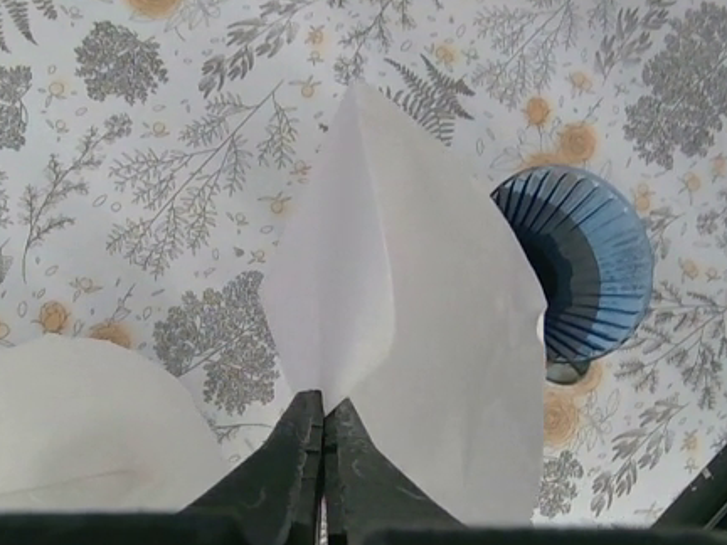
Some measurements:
> Tell me how far into the scene the point at <596, 436> sits, measured from the camera.
(1) 151 cm
(2) 47 cm
(3) 70 cm
(4) 102 cm
(2)
> What's the depth of the point at <573, 471> in this frame?
(1) 46 cm
(2) 29 cm
(1)
> What's the camera's distance to the point at <554, 258>?
(1) 78 cm
(2) 37 cm
(3) 164 cm
(4) 18 cm
(2)
> Are the camera and the point at <54, 15> separated by more than 20 cm?
(1) No
(2) Yes
(2)
> Figure out whether the point at <601, 259> or the point at <441, 254> is nearer the camera.
(1) the point at <441, 254>
(2) the point at <601, 259>
(1)
> How far does the camera sit from the point at <547, 483>?
(1) 46 cm
(2) 25 cm
(1)
